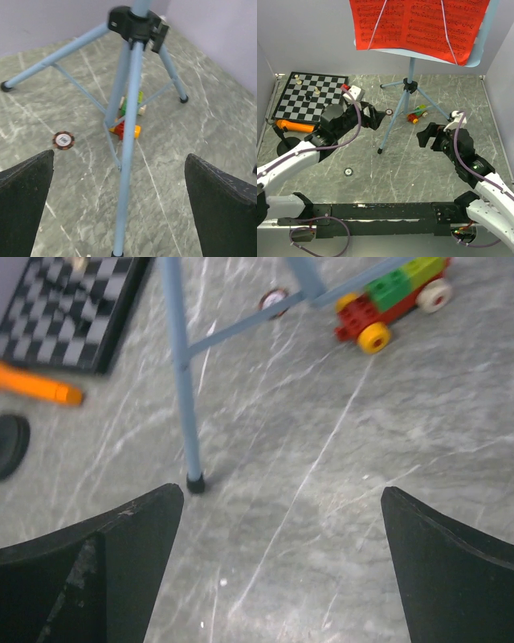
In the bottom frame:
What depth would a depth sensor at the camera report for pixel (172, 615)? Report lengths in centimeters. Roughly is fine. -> 37 cm
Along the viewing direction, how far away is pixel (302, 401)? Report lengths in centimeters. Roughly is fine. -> 35 cm
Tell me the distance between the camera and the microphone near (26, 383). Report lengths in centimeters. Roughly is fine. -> 56 cm
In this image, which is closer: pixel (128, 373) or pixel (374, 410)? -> pixel (374, 410)
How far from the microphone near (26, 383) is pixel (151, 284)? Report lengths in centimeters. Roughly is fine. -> 24 cm
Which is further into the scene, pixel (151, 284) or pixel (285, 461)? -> pixel (151, 284)
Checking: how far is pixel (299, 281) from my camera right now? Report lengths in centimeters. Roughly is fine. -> 30 cm
